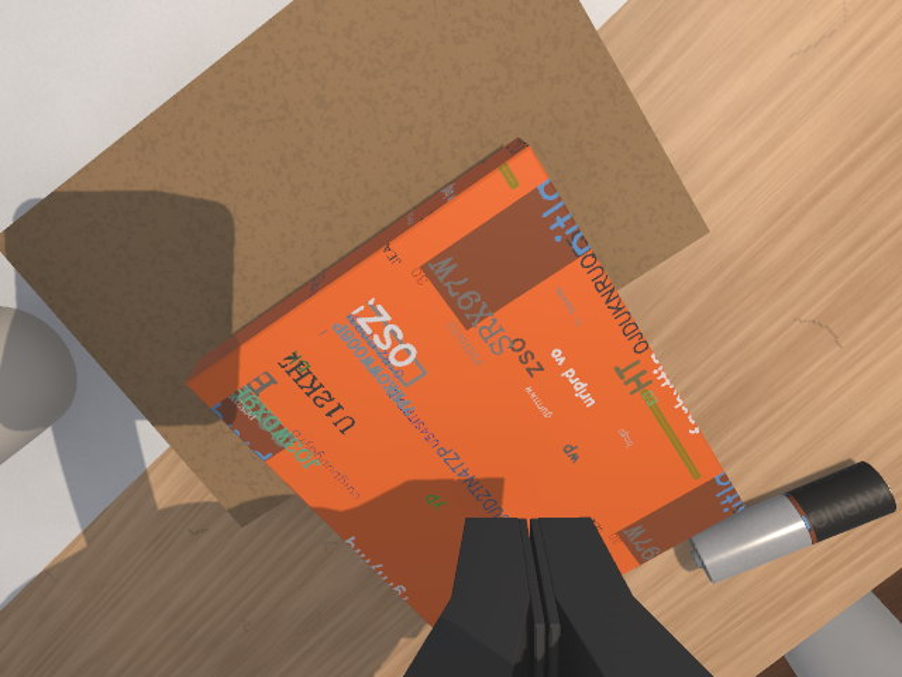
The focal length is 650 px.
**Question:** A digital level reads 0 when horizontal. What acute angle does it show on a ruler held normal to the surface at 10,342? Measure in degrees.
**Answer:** 2

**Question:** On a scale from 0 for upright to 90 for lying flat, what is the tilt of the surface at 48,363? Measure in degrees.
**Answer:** 2

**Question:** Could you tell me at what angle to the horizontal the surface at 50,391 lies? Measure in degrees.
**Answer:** 88

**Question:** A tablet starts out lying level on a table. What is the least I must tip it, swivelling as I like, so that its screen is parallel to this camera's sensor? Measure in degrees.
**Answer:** 17

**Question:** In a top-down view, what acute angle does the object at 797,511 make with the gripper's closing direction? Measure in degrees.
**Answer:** 25

